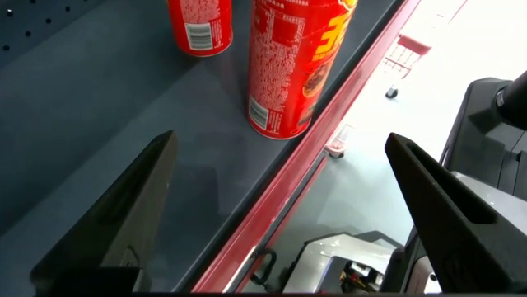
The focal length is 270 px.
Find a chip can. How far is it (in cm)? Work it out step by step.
Location: (200, 16)
Endpoints: (172, 28), (231, 28)
Size in the image = 231 - 172 = 59 px
True size: about 6.1 cm
Distance = focal length * true size / size in the image = 270 * 6.1 / 59 = 27.9 cm
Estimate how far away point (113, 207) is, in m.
0.081
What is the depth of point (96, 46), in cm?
30.3
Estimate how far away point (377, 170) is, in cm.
133.8
